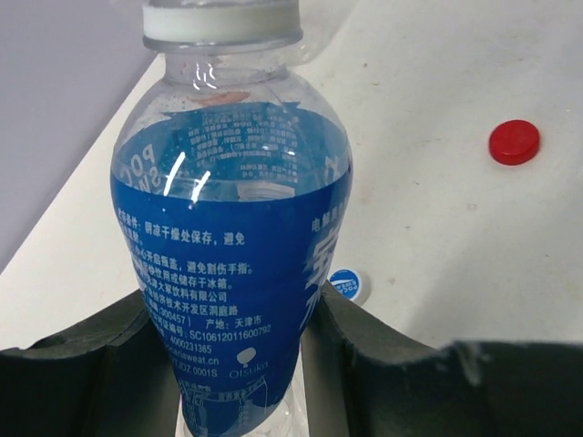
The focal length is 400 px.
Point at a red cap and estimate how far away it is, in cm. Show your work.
Location: (515, 138)
Edges: (514, 120), (514, 165)
Apparent span = 165 - 120 = 45 px
Actual span: about 3.3 cm
Distance from the camera = focal length * actual span / apparent span = 400 * 3.3 / 45 = 29.3 cm
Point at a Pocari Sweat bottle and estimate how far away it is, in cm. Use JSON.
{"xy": [233, 159], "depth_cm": 7.5}
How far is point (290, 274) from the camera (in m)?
0.082
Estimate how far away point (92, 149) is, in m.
0.605
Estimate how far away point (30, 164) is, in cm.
56.8
